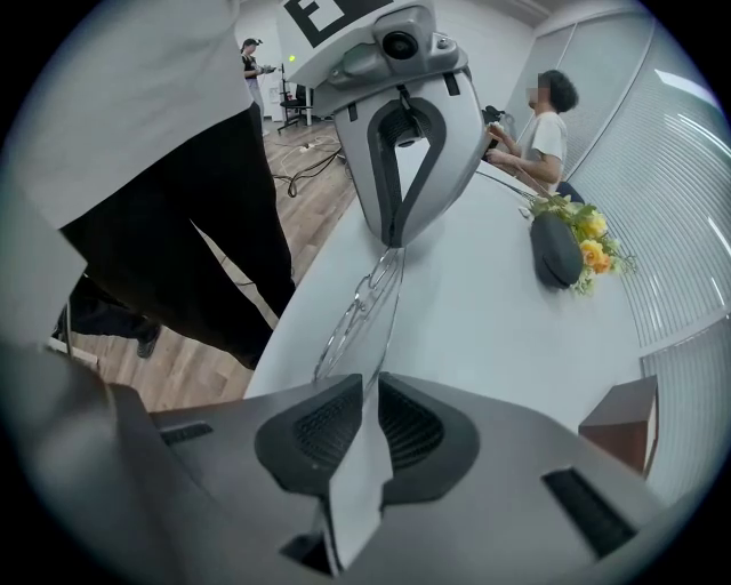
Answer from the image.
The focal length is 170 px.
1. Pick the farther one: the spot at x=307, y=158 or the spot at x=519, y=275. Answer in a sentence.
The spot at x=307, y=158 is the farther one.
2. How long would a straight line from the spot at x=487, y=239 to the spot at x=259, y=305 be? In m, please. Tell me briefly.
Close to 0.987 m.
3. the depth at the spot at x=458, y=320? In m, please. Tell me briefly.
Looks like 0.150 m.
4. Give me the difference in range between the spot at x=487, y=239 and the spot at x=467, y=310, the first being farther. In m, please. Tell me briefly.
0.055 m behind.
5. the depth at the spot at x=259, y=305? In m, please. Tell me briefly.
Roughly 0.830 m from the viewpoint.
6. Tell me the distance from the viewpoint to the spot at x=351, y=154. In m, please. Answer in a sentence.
Its depth is about 0.097 m.
